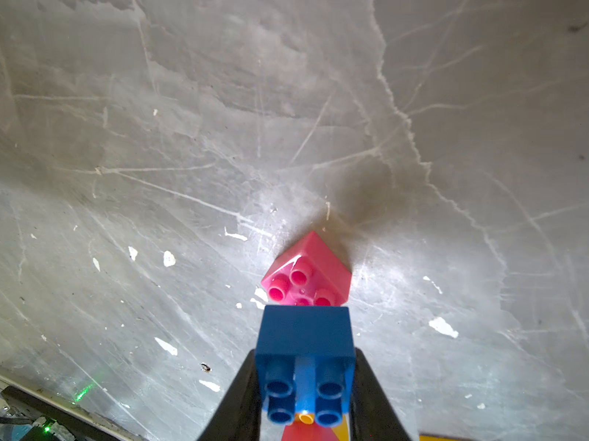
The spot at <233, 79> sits 4.4 in from the camera.
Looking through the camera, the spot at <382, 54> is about 3.7 in away.
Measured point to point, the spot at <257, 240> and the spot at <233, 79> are 3.0 in apart.
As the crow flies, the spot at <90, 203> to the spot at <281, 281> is 5.7 in.
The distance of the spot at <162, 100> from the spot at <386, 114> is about 4.2 in.
